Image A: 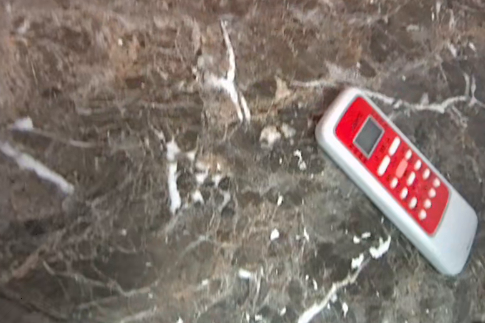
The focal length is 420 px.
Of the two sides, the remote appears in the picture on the right.
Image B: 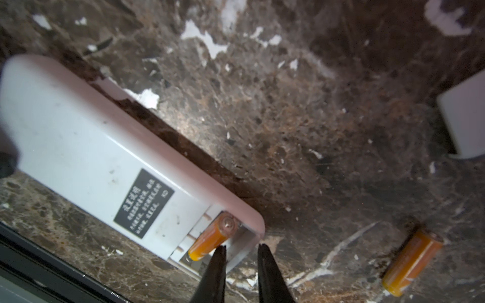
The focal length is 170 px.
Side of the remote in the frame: left.
